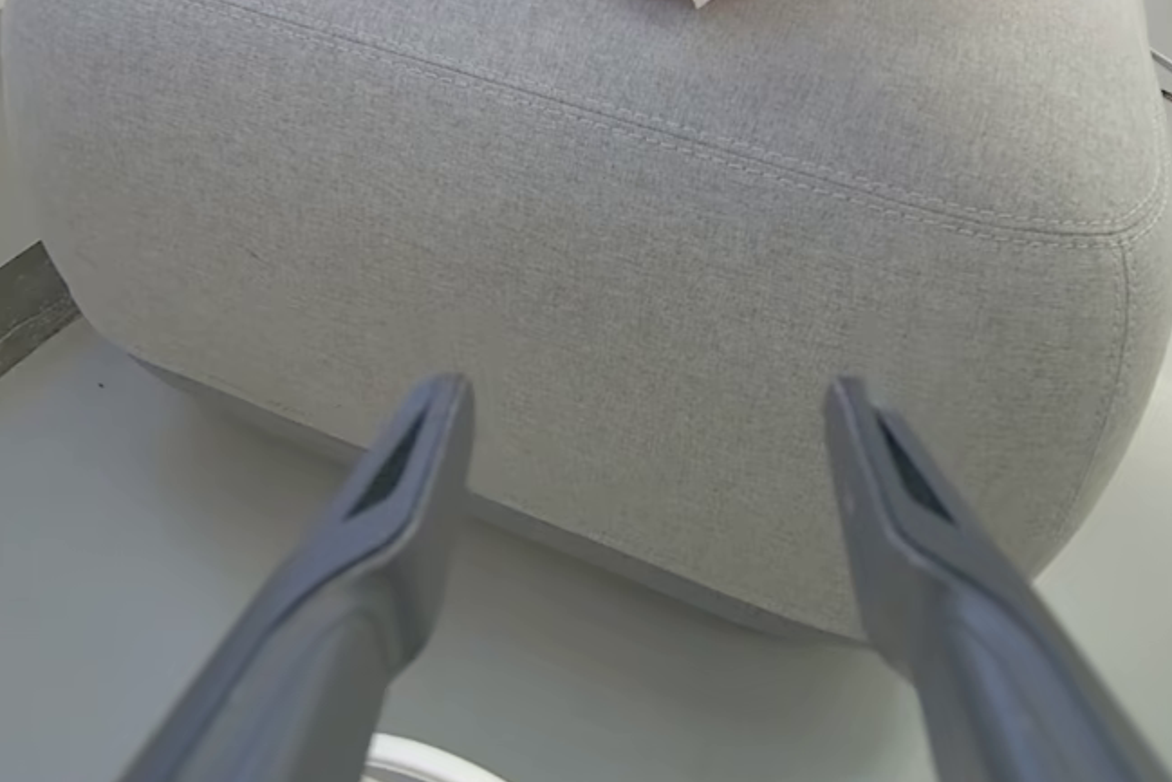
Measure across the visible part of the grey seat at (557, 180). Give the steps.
Physical size ≈ 48.5 cm
Endpoints: (15, 144), (1167, 221)
Apparent size = √((1167 - 15)² + (221 - 144)²) = 1155 px
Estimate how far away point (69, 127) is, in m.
0.380
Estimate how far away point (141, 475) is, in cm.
53.9
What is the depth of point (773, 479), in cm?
34.9
